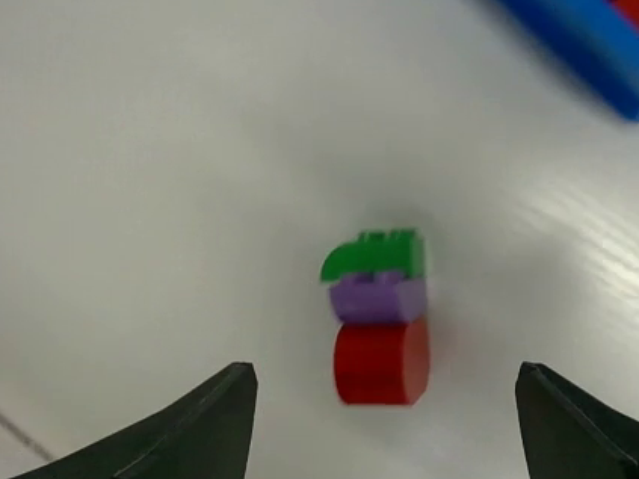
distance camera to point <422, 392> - 284mm
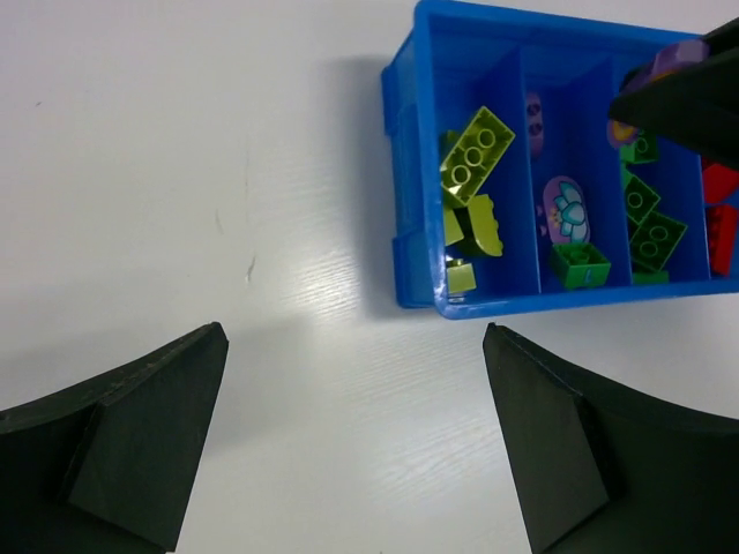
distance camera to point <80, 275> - 289mm
